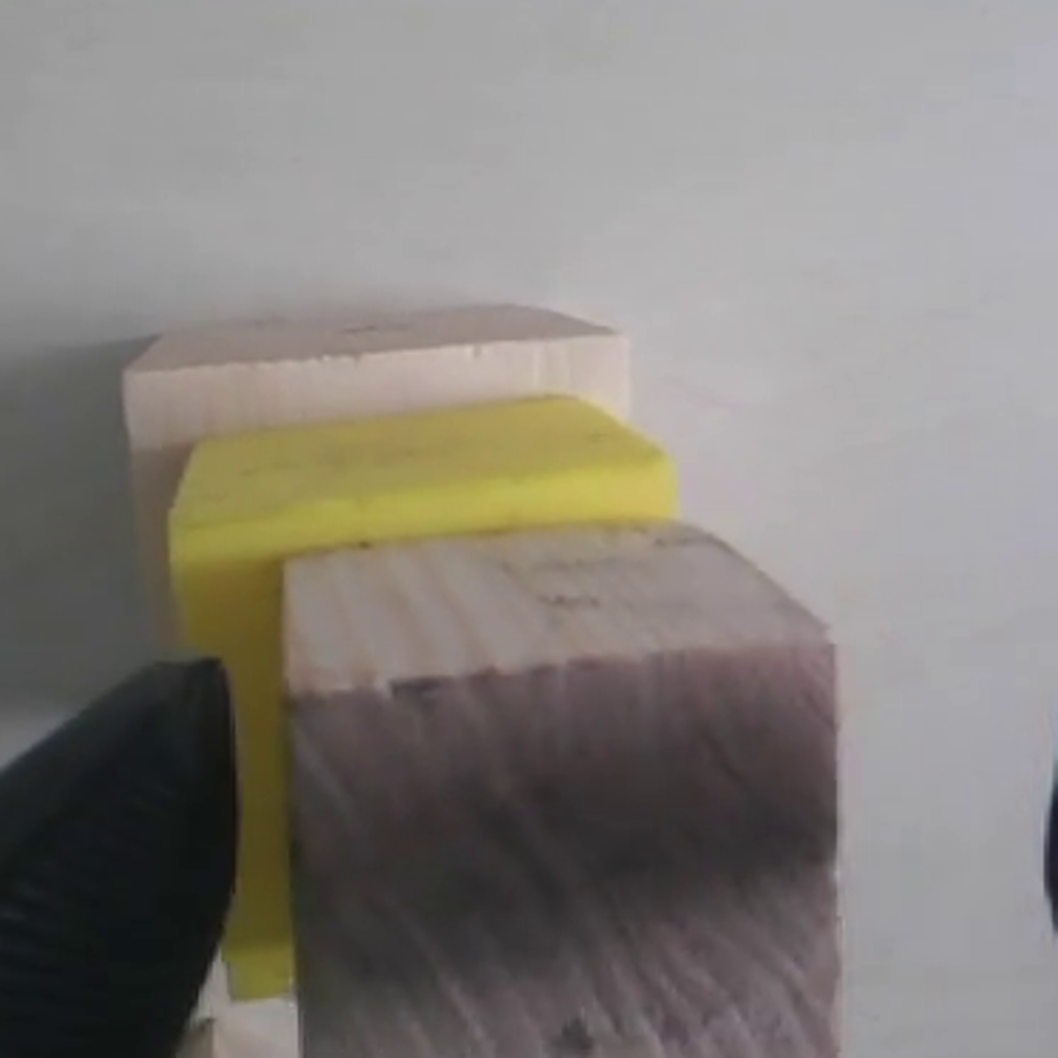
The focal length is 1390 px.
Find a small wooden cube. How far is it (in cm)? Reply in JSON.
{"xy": [568, 928], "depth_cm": 12.7}
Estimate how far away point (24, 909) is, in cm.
8.2
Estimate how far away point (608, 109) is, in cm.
30.8
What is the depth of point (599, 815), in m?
0.127
